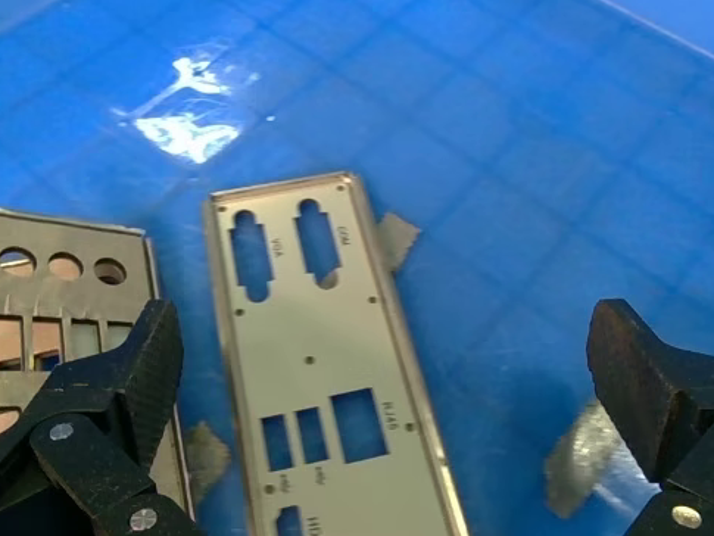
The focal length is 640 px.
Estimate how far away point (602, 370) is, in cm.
14.5
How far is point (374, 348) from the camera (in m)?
0.165
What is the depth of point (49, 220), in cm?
16.0
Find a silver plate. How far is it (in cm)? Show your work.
Location: (317, 340)
Endpoints: (234, 399), (420, 372)
Span in the image = √((420 - 234)² + (399 - 372)²) = 188 px
Actual span ≈ 4.7 cm
Depth = focal length · actual span / span in the image = 640 · 4.7 / 188 = 16.0 cm
